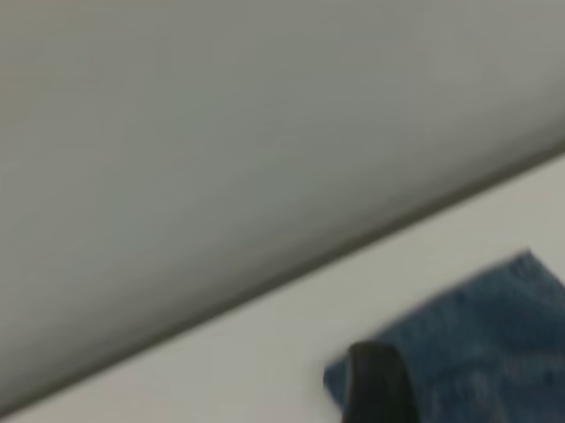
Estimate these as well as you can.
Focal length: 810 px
Calculate the distance from the surface at (113, 407) to the surface at (269, 31). Answer in cm. Number only.
=> 36.4
between the surface at (269, 31) and the surface at (438, 192) which is further from camera
=> surface at (438, 192)
How far does the camera sit from the surface at (437, 263)? Answer in cm. Number only.
=> 76.3
